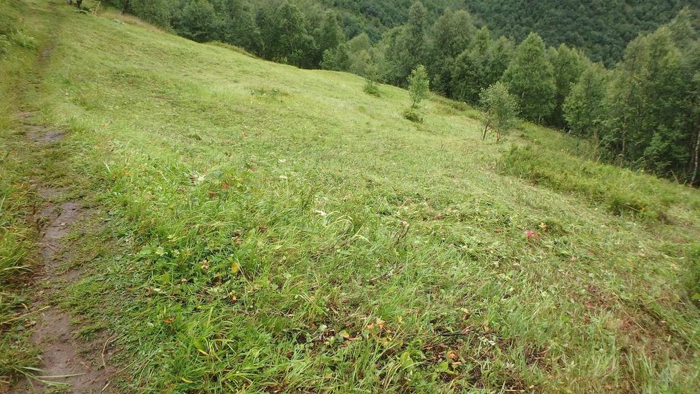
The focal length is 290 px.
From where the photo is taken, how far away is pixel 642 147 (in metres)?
30.0

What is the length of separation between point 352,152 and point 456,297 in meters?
8.85

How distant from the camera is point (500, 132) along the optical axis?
76.6ft

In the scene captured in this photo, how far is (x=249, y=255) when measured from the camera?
3.71 m

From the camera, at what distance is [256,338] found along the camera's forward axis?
289 centimetres

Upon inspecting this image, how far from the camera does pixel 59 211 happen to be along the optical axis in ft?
13.8

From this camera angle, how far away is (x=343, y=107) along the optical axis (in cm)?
2328

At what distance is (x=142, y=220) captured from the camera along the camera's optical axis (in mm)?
3895

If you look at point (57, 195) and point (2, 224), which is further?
point (57, 195)

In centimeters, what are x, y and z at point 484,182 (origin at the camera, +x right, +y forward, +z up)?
(483, 1034, 50)

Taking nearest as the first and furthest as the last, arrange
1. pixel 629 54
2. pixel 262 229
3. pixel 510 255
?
pixel 262 229 < pixel 510 255 < pixel 629 54

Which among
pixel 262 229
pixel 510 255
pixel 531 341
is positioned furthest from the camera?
pixel 510 255

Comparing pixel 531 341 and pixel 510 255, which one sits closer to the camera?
pixel 531 341

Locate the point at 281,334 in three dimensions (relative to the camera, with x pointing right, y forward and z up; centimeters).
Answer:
(-71, 299, -142)

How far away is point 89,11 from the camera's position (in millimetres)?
32375

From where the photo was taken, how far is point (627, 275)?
5.68 m

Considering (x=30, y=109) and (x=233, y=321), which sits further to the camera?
(x=30, y=109)

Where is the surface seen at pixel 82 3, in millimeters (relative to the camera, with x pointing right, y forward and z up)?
(-33485, 35969, 24162)

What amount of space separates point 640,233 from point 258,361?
10472mm

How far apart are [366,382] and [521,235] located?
5.35 meters

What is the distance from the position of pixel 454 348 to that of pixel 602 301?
11.4 feet

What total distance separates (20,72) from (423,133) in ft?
73.6

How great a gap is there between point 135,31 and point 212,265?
36974 millimetres
